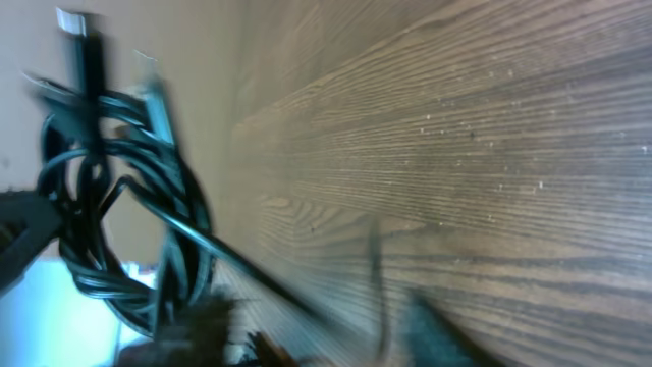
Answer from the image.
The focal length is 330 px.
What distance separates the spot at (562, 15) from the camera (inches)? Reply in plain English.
Close to 6.8 in.
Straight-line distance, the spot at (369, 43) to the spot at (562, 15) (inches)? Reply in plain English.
7.4 in or so.
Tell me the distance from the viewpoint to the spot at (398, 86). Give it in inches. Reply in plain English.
The spot at (398, 86) sits about 11.2 in away.
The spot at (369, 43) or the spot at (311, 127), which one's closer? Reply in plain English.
The spot at (369, 43) is nearer.
